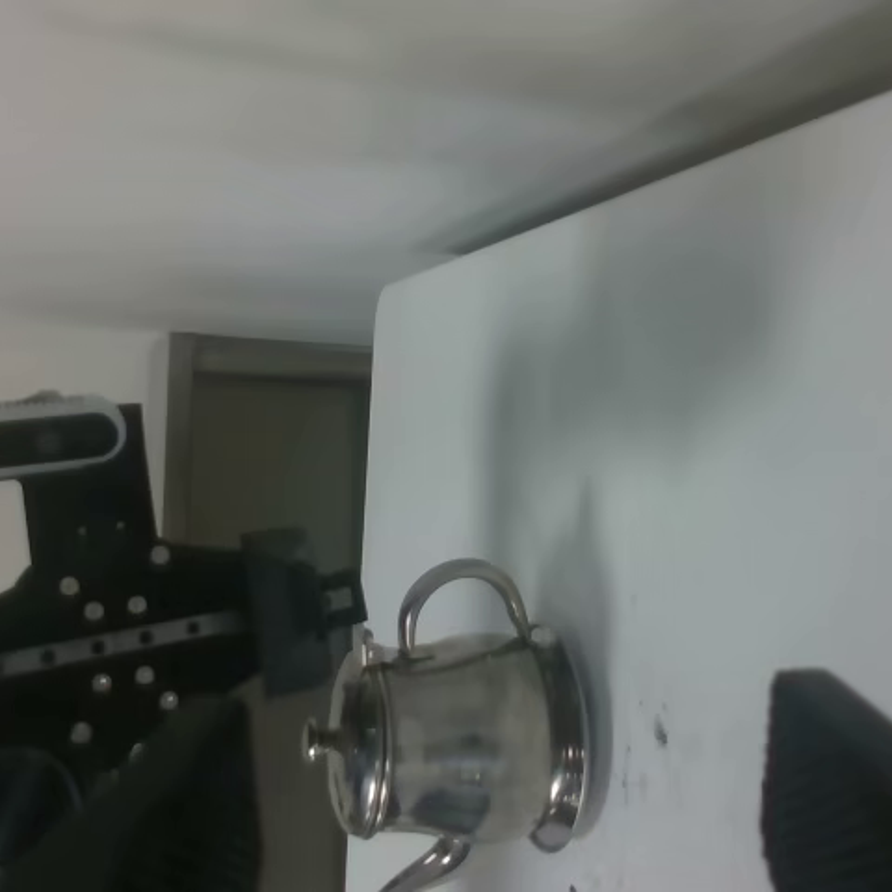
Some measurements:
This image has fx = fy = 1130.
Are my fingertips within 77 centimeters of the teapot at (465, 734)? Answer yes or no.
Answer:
Yes
